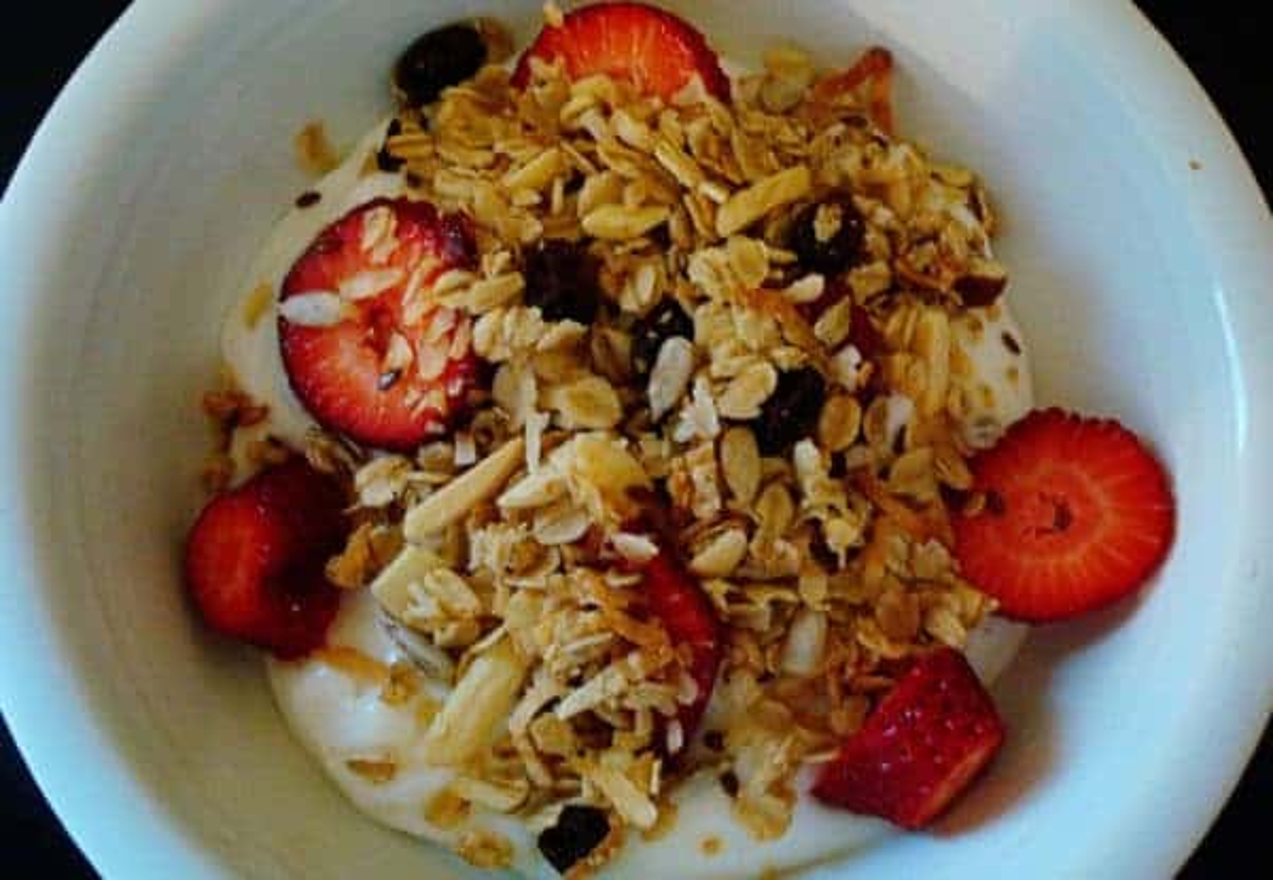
In the real world, the longest dimension of the sliced almond at pixel [463, 493] is about 18 mm.
Taking its longest dimension, the raisin at pixel [438, 62] measures about 13 mm.
In reality, the strawberry slice at pixel [380, 325] is 30 mm wide.
